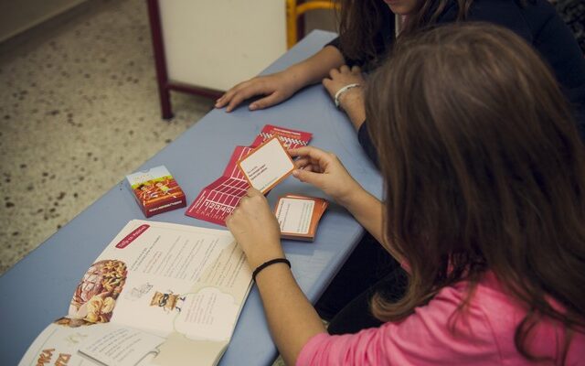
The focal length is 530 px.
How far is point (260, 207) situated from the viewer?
924 mm

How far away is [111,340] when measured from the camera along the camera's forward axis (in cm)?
73

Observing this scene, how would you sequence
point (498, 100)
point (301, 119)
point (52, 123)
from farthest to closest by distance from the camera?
point (52, 123) > point (301, 119) > point (498, 100)

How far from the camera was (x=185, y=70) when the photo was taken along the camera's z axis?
2467 millimetres

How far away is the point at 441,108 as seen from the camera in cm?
60

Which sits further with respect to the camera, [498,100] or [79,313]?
[79,313]

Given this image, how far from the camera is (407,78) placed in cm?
63

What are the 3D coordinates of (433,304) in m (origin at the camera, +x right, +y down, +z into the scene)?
(0.17, 0.15, 0.65)

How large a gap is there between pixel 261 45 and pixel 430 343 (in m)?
1.85

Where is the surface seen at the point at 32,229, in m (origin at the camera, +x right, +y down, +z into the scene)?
(-0.96, 0.17, 1.96)

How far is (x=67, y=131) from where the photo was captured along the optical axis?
2.48 meters

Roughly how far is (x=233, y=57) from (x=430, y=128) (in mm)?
1870

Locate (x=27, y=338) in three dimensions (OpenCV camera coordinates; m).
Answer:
(-0.38, 0.22, 0.76)

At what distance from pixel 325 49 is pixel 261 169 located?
0.59 metres

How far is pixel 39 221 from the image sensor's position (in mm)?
1987

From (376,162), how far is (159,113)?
1.77 m

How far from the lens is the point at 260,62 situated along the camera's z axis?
91.7 inches

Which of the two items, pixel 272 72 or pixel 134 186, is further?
pixel 272 72

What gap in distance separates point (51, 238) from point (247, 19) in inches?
61.0

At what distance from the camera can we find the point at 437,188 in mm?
636

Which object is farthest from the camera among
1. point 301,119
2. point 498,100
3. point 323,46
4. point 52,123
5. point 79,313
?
point 52,123

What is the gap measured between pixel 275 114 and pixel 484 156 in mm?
743

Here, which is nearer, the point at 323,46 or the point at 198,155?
the point at 198,155
